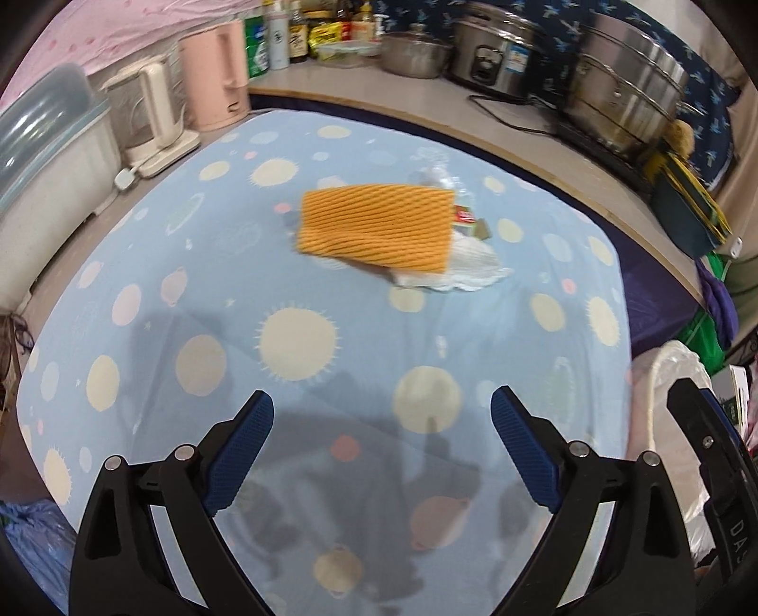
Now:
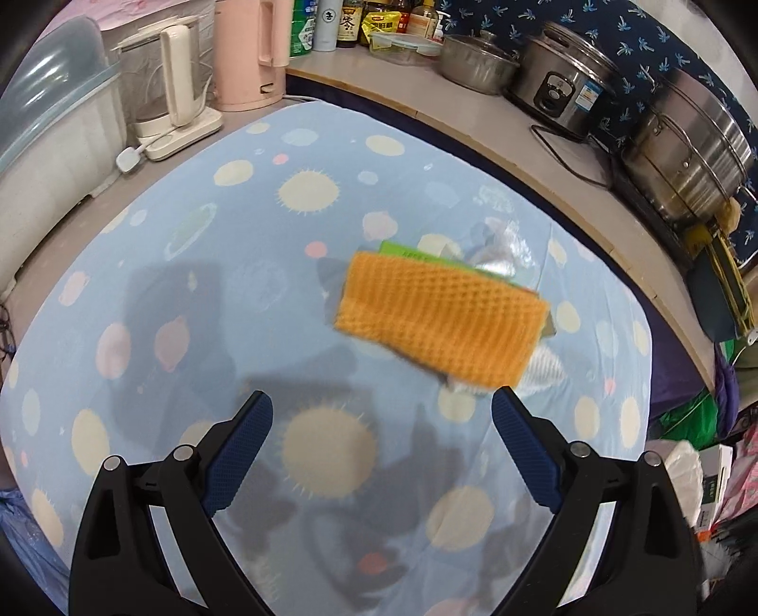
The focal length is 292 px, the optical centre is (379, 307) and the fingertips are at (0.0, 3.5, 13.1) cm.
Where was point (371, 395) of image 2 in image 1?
[331, 297]
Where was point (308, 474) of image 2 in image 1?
[281, 364]
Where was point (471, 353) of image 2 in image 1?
[402, 244]
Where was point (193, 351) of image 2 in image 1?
[190, 287]
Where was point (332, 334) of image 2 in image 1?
[296, 257]
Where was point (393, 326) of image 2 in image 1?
[339, 238]
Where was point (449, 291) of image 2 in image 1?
[373, 200]
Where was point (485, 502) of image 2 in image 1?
[449, 380]
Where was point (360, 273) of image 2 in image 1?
[308, 205]
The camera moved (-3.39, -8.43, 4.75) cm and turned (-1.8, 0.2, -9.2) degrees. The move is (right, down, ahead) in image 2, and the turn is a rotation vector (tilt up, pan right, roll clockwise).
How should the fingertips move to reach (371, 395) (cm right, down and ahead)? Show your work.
In image 1: (331, 297)
Lens distortion: small
With the camera's turn undone = (331, 297) rotated by (1.8, -0.2, 9.2) degrees = (333, 280)
Disparity in y = 280 - 395 = -115 px
Pixels from centre = 280 - 307 = -27 px
Depth = (focal length × move down - pixels from centre × move ahead) / disparity = (292 × (-8.43) - (-27) × 4.75) / (-115) = (-2461.56 - (-128.25)) / (-115) = -2333.31 / (-115) = 20.3 cm
Right of the camera ≈ -0.6 cm
Down from the camera ≈ 6.3 cm
From the fingertips = (right, down, depth) - fingertips = (-0.6, 6.3, 20.3) - (0.0, 3.5, 13.1) = (-0.6, 2.8, 7.2) cm
Is that point where the fingertips would close? no
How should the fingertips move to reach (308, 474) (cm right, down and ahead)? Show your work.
In image 1: (281, 364)
Lens distortion: too large to triangulate
Depth ≈ 16.0 cm
Right of the camera ≈ -4.6 cm
Down from the camera ≈ 10.6 cm
From the fingertips = (right, down, depth) - fingertips = (-4.6, 10.6, 16.0) - (0.0, 3.5, 13.1) = (-4.6, 7.1, 2.9) cm
Is that point where the fingertips would close? no
